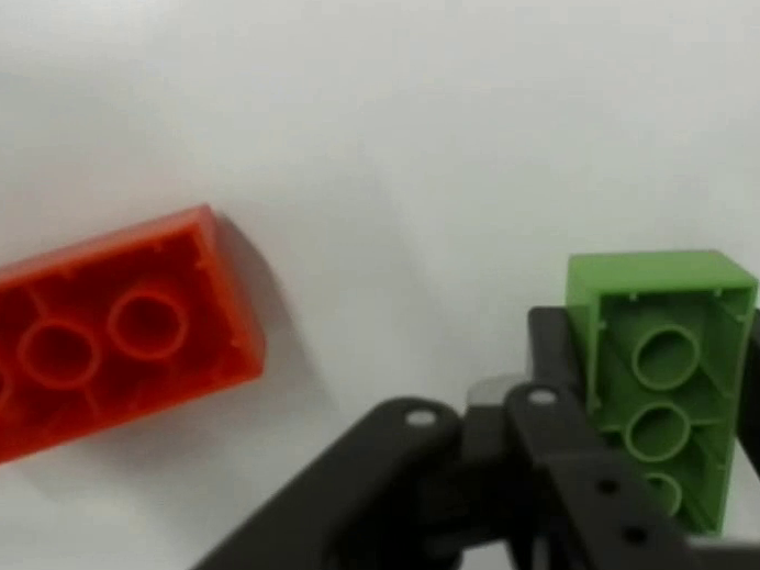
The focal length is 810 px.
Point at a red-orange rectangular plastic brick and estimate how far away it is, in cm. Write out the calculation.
Position in the image: (54, 349)
Edge pixels: (20, 262), (78, 437)
Size in pixels = √((78 − 20)² + (437 − 262)²) = 184 px
Actual size ≈ 3.4 cm
Distance from the camera = focal length × actual size ÷ size in pixels = 810 × 3.4 ÷ 184 = 15.0 cm
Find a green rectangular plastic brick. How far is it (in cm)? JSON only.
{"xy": [673, 397], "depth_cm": 15.9}
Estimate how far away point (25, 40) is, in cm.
14.8
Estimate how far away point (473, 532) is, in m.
0.121
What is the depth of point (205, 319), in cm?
15.4
